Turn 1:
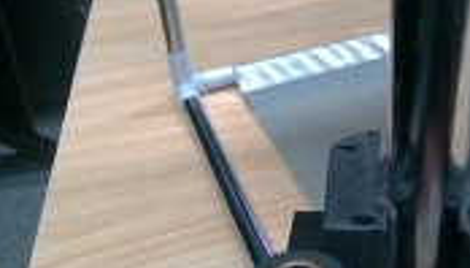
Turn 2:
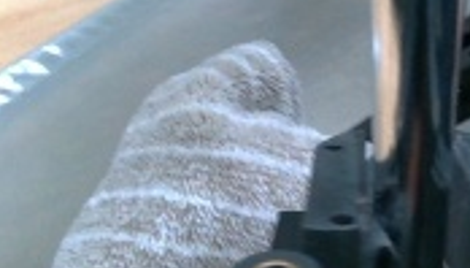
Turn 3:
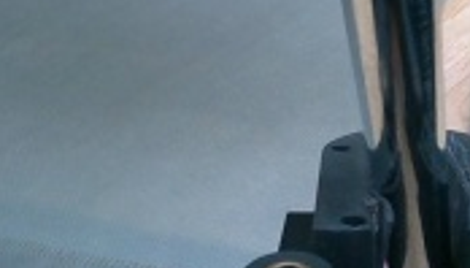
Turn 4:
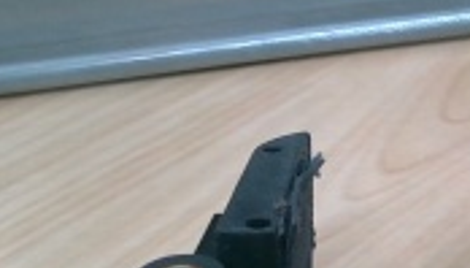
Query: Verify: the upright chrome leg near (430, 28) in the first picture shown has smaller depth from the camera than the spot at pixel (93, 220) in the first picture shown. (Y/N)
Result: Y
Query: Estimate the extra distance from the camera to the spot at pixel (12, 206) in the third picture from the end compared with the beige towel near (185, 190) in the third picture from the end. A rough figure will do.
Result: The difference in camera distance, the spot at pixel (12, 206) in the third picture from the end minus the beige towel near (185, 190) in the third picture from the end, is 100 millimeters.
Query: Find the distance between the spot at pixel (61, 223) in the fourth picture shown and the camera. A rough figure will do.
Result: The spot at pixel (61, 223) in the fourth picture shown appears at a camera distance of 179 millimeters.
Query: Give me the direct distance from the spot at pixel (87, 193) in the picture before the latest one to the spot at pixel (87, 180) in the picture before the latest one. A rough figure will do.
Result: The 3D distance between the spot at pixel (87, 193) in the picture before the latest one and the spot at pixel (87, 180) in the picture before the latest one comes to 7 millimeters.
